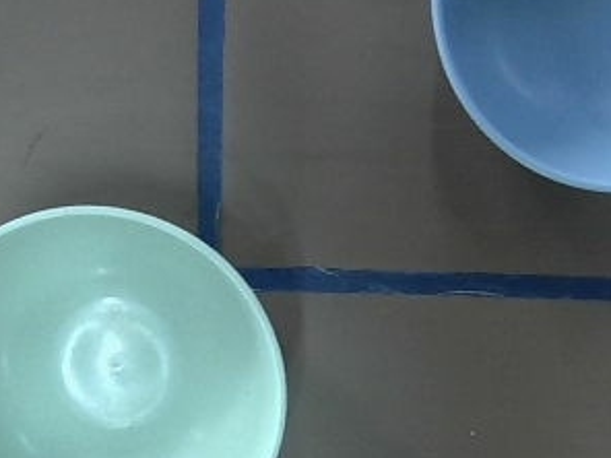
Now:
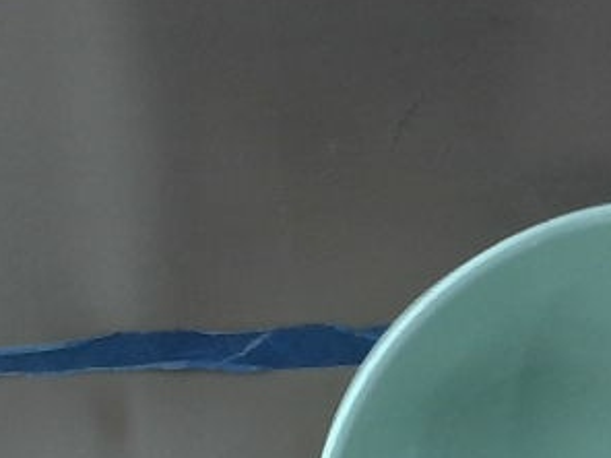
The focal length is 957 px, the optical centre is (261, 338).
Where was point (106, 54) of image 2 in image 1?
out of view
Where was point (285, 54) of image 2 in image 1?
out of view
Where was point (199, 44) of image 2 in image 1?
out of view
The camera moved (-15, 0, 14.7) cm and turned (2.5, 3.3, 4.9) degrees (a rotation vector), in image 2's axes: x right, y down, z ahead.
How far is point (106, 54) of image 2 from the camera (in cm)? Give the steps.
Same point in image 1: out of view, so can't triangulate
Depth ~ 21.6 cm
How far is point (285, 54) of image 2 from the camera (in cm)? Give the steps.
Same point in image 1: out of view, so can't triangulate
Depth ~ 21.9 cm
